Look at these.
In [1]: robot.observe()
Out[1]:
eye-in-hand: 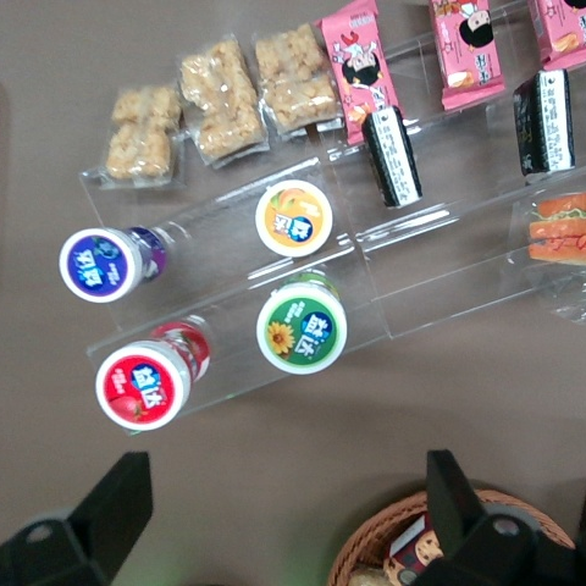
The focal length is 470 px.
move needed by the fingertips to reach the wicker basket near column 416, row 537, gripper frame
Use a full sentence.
The displacement from the fingertips to the wicker basket near column 416, row 537 in the end-effector frame is 10.5 cm right, 23.8 cm down and 29.9 cm forward.
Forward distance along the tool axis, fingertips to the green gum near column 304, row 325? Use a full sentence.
Projected onto the approach axis, the distance from the fingertips to the green gum near column 304, row 325 comes to 13.2 cm.
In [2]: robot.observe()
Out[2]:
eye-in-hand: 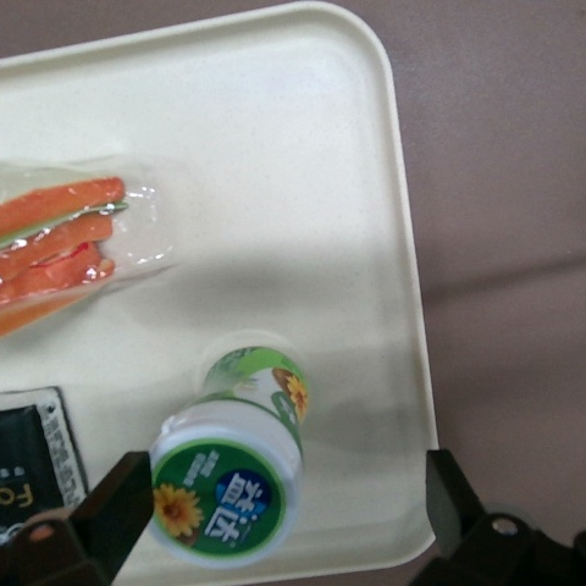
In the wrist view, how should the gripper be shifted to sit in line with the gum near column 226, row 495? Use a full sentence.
To center the gum near column 226, row 495 on the tool axis, the gripper moves 2.1 cm left and 1.0 cm down.
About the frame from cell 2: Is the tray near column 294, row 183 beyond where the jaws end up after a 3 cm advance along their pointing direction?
yep
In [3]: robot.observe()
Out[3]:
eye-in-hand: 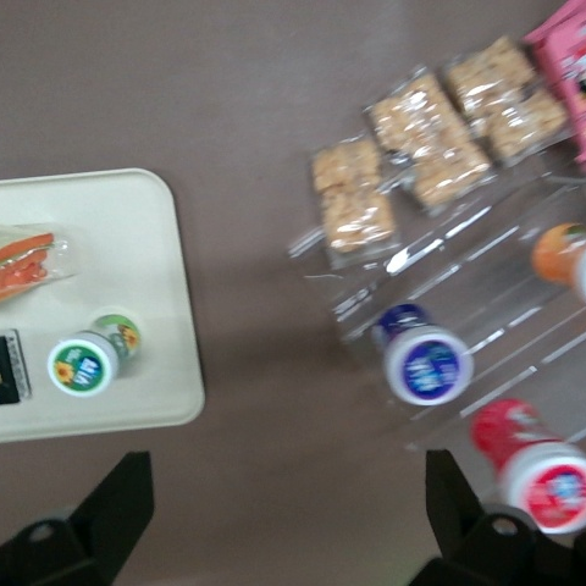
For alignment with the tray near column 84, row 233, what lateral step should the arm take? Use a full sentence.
The left/right gap between the gripper fingers and the tray near column 84, row 233 measures 22.4 cm left.
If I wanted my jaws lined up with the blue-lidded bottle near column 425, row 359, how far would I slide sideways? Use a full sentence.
The side-to-side move that centers the gripper on the blue-lidded bottle near column 425, row 359 is 7.9 cm right.
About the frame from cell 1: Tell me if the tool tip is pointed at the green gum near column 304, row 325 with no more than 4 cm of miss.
yep
